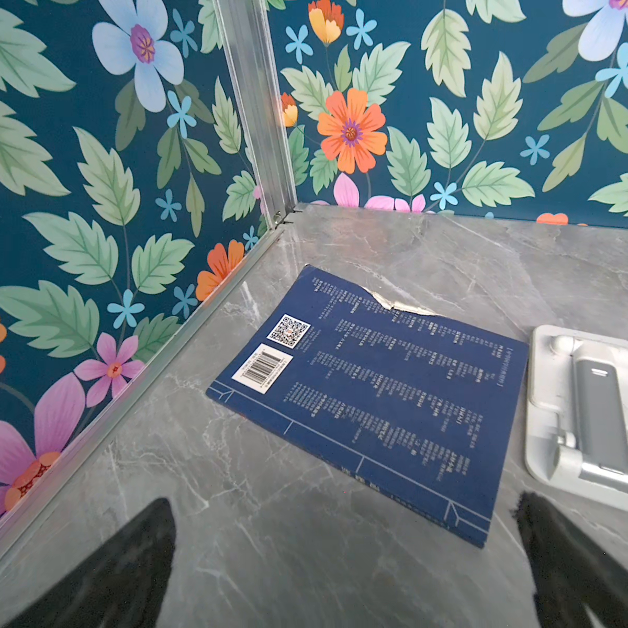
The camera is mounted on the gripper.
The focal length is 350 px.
distance the white phone stand near (593,419) and the blue book near (376,391)
Measure in inches.

4.7

The blue book — how long is it? Measure in inches.

7.4

Which is farther out, the white phone stand or the blue book?

blue book

